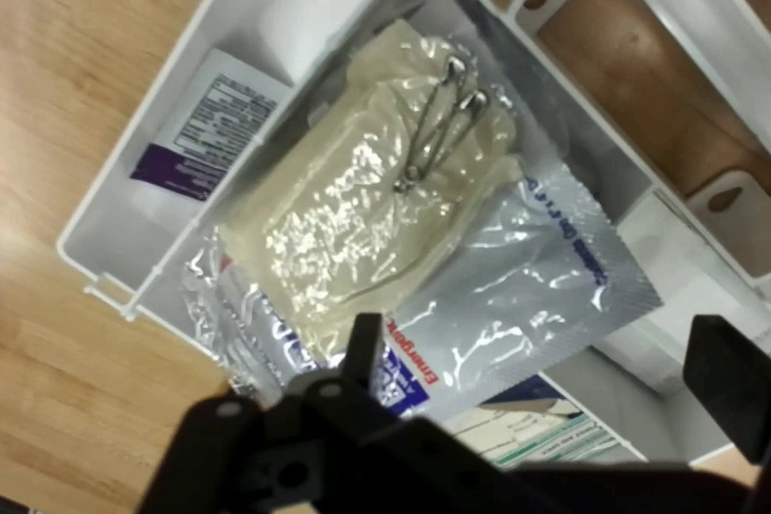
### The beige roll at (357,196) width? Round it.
6 cm

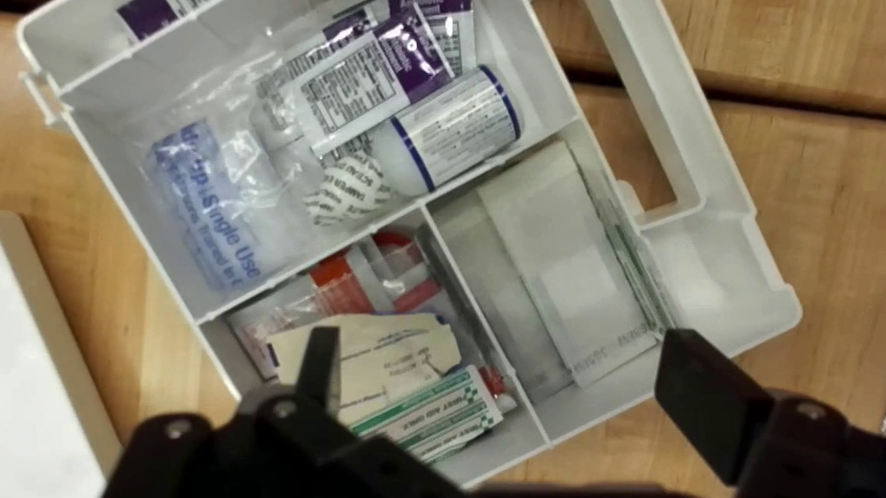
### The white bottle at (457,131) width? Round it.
3 cm

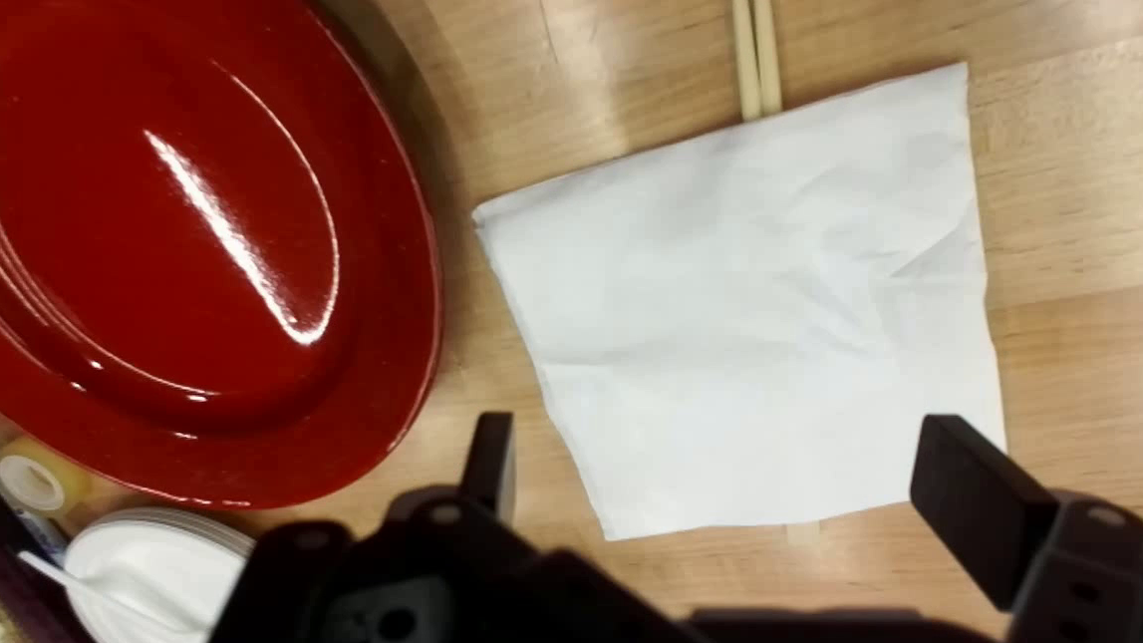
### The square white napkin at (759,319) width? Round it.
17 cm

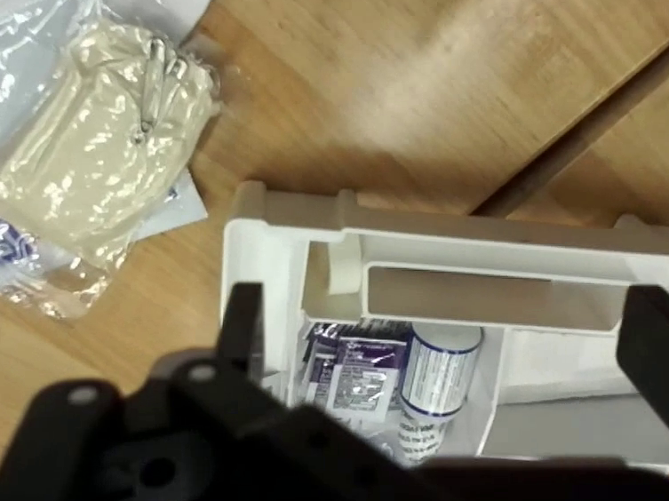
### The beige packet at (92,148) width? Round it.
6 cm

